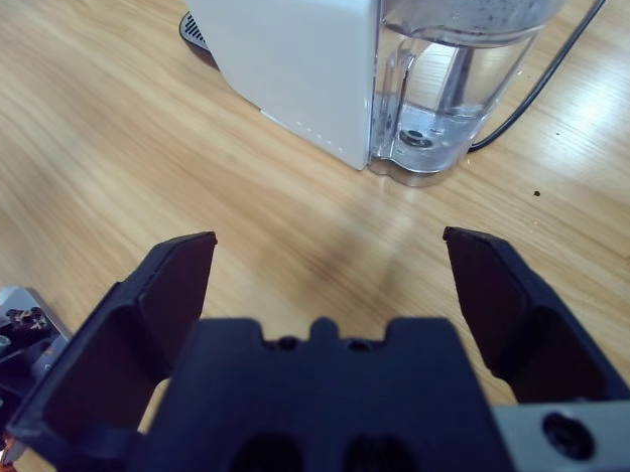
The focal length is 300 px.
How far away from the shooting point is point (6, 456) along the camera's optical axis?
0.222m

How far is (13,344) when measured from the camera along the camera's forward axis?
0.767 ft

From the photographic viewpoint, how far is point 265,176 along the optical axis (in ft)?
0.936

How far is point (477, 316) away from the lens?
0.094 metres

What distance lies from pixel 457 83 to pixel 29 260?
15.35 inches

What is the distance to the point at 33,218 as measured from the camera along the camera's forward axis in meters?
0.306

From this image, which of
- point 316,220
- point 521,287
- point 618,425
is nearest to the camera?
point 618,425

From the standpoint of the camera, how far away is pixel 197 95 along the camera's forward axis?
329mm

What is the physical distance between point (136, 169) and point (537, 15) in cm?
32.9

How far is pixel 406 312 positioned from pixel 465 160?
145mm

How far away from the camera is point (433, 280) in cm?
23.4

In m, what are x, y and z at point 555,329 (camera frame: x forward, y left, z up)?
(0.067, -0.056, -0.022)

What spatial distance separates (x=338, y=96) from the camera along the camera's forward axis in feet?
0.669

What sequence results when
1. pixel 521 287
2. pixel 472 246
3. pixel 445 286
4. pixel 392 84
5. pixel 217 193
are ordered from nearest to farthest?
pixel 521 287 → pixel 472 246 → pixel 392 84 → pixel 445 286 → pixel 217 193

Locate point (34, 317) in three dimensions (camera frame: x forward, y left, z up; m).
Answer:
(0.243, 0.230, -0.067)

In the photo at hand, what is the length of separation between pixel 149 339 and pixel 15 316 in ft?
0.805

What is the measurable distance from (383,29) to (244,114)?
19.5cm

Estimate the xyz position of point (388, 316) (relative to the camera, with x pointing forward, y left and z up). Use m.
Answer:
(0.231, -0.058, -0.063)

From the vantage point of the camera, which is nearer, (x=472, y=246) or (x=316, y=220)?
(x=472, y=246)

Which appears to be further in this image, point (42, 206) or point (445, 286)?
point (42, 206)

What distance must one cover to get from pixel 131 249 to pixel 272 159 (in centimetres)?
15.5

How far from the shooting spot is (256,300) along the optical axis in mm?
248
